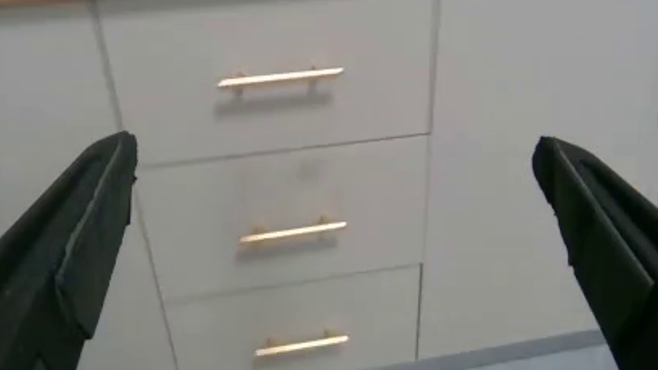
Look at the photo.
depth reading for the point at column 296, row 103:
68.5cm
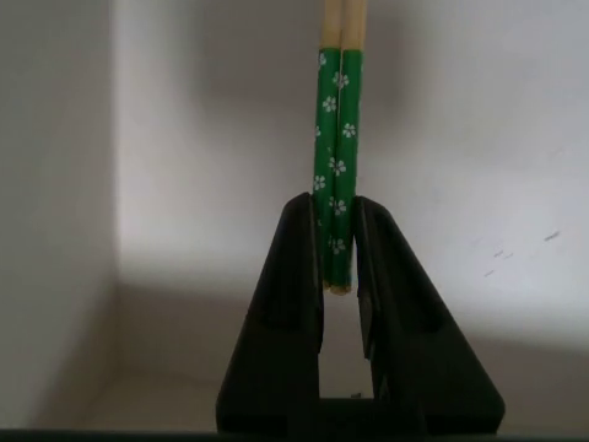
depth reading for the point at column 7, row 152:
13.0cm
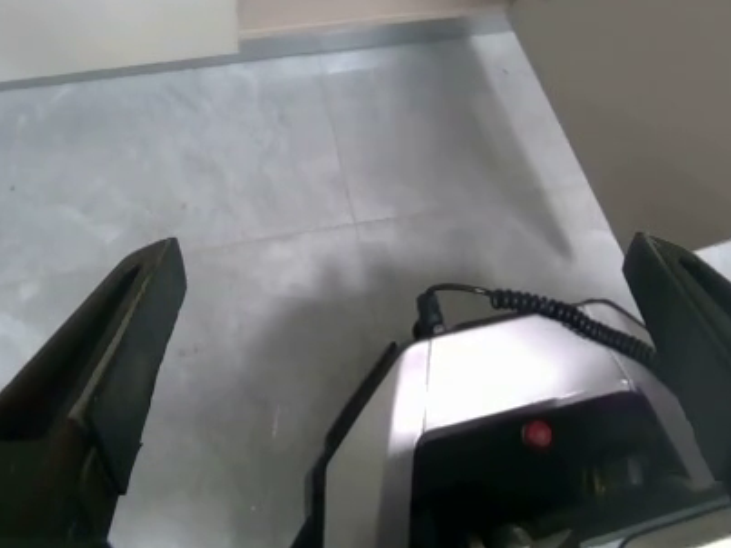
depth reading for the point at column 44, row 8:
60.0cm
